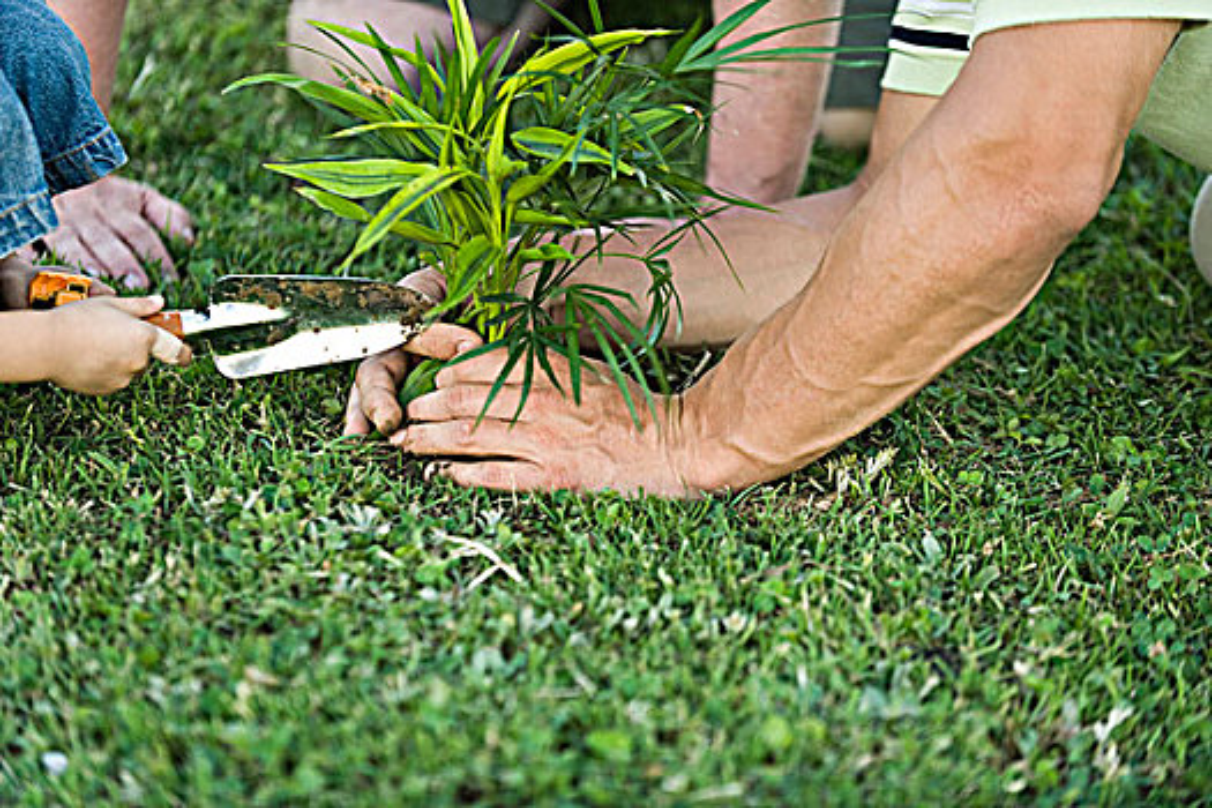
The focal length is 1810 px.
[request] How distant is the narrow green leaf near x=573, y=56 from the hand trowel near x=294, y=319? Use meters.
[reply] 0.285 meters
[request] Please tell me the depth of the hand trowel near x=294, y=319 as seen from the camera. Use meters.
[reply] 1.328 meters
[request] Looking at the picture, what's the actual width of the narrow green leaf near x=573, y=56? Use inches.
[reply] 0.7 inches
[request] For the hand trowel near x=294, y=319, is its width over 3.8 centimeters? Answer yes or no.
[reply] Yes
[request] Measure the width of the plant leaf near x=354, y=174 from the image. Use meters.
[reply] 0.025 meters
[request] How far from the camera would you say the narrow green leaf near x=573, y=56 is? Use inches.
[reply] 48.8 inches
